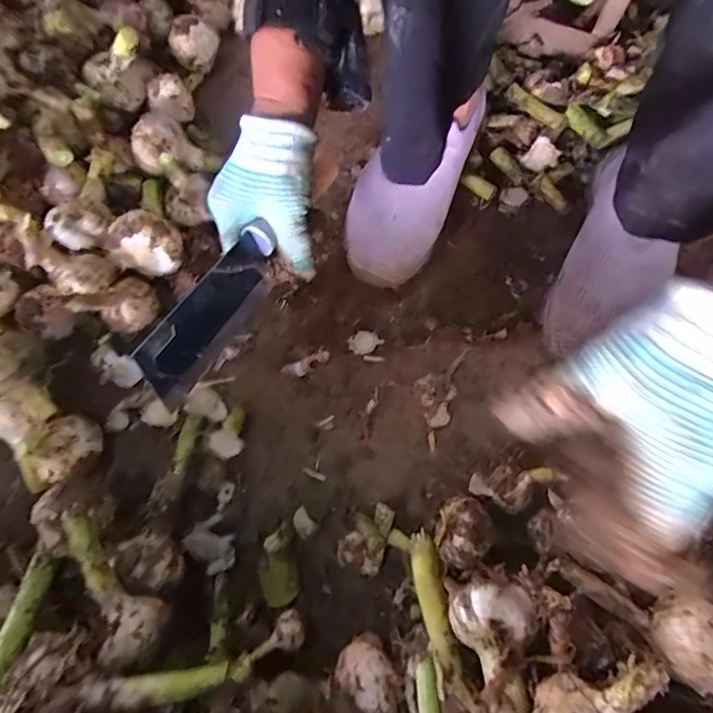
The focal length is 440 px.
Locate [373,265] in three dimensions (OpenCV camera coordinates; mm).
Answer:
(17, -86, 418)

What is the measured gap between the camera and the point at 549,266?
43.6cm

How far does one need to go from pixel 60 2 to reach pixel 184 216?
21.6 centimetres

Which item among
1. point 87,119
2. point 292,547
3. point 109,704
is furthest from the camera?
point 87,119

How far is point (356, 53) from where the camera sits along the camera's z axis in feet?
1.070

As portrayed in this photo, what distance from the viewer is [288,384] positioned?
0.411m

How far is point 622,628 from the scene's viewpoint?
0.986ft

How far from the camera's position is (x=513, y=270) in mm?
440

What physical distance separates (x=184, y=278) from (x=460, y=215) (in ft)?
0.930

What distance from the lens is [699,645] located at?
0.868 feet

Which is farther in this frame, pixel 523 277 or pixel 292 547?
pixel 523 277

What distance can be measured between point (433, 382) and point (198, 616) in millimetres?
272

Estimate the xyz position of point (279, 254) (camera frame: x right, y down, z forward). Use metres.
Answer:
(-0.057, -0.076, 0.331)

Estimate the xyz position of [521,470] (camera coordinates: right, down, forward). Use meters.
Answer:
(0.132, 0.092, 0.356)

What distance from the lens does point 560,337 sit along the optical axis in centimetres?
38.7

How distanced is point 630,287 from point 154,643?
0.449 m

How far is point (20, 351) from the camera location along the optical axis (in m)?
0.381

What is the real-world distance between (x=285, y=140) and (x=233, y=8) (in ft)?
1.174

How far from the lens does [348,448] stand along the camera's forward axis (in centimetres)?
39.7

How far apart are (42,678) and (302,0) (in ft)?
1.427

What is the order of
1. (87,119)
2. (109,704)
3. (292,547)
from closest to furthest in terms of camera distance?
(109,704) < (292,547) < (87,119)

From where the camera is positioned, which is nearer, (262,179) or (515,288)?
(262,179)

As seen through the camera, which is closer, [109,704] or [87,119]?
[109,704]
